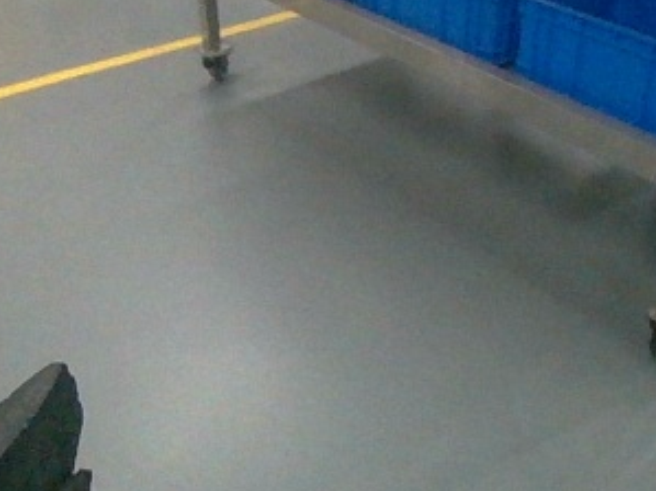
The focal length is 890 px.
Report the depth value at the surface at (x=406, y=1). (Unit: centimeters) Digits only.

174.7

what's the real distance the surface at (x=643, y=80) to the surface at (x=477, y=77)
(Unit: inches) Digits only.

13.0

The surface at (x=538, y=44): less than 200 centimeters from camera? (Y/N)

Y

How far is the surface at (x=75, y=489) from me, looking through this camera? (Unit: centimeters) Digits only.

10.6

